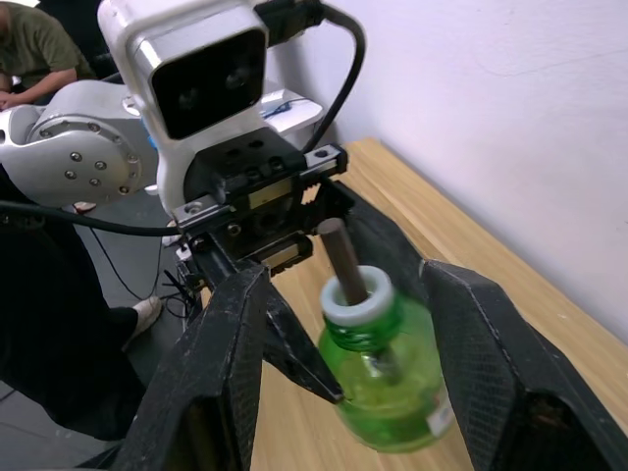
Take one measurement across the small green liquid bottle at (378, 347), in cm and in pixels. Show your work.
Physical span ≈ 6.1 cm
Endpoints: (359, 266), (403, 452)
Apparent span = √((403 − 359)² + (452 − 266)²) = 191 px
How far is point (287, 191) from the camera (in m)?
0.153
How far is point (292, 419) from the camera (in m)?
0.265
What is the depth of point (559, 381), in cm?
5.9
